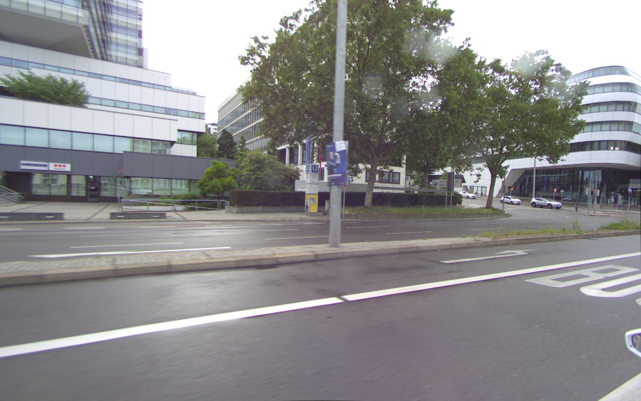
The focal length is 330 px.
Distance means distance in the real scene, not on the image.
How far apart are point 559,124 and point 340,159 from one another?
1281 inches

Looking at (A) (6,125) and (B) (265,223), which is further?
(A) (6,125)

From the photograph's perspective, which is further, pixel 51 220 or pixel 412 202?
pixel 412 202

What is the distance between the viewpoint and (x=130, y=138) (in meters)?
36.2

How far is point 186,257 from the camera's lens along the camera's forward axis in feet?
22.3

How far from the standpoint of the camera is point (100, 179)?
119 ft

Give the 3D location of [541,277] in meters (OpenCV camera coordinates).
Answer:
(4.34, 1.43, 6.52)

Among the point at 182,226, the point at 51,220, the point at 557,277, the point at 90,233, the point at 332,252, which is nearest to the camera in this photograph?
the point at 557,277

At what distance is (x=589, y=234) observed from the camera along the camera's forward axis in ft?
51.3

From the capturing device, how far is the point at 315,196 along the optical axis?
1017 inches

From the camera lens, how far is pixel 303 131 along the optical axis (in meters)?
28.2

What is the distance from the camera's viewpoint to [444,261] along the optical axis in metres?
7.84

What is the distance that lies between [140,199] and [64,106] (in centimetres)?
1561

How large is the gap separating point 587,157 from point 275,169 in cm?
6555

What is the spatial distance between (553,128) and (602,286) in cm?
3779

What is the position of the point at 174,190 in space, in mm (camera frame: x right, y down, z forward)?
(-15613, -1204, 34600)

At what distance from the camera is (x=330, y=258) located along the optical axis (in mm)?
8465

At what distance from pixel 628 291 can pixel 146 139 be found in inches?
1614

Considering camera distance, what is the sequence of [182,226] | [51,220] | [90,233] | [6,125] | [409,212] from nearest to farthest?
1. [90,233]
2. [182,226]
3. [51,220]
4. [409,212]
5. [6,125]

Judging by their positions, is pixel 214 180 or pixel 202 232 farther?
pixel 214 180

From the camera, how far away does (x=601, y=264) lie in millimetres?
8022

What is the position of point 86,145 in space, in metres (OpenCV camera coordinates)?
(-24.66, -5.71, 34.24)

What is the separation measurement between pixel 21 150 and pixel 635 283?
4371 centimetres
